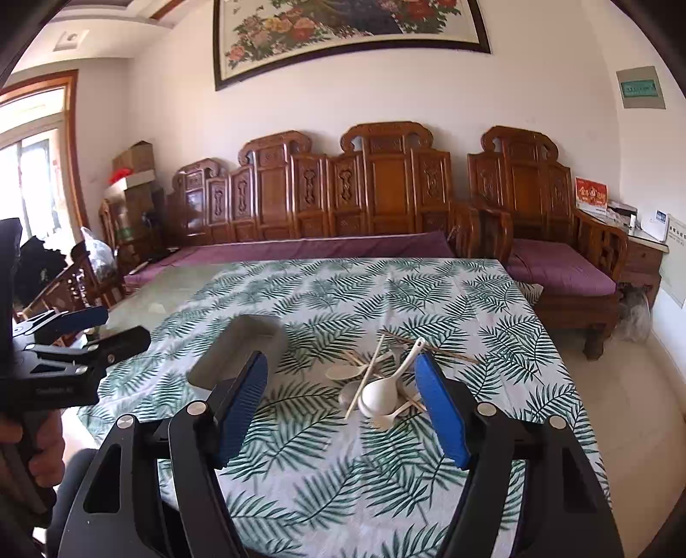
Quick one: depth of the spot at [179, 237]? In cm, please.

About 182.4 centimetres.

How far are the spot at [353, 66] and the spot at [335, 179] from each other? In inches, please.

About 29.3 inches.

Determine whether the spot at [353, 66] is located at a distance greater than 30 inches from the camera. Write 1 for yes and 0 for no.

1

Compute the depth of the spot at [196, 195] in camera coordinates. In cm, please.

About 170.2 centimetres.

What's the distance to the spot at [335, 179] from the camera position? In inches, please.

About 56.3 inches.

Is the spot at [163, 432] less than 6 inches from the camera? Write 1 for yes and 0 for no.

1

